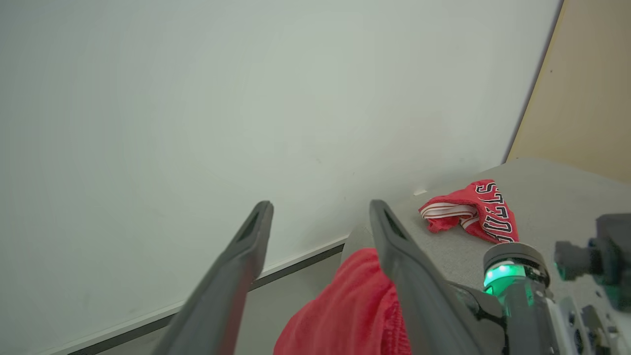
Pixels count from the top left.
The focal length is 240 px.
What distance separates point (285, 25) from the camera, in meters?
Somewhere near 0.54 m.
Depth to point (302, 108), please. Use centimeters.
Around 65 cm.
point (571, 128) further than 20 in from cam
yep
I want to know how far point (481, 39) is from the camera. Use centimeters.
Depth: 90 cm.
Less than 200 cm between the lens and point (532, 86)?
yep
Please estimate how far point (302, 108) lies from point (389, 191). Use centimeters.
Around 55 cm, point to point.
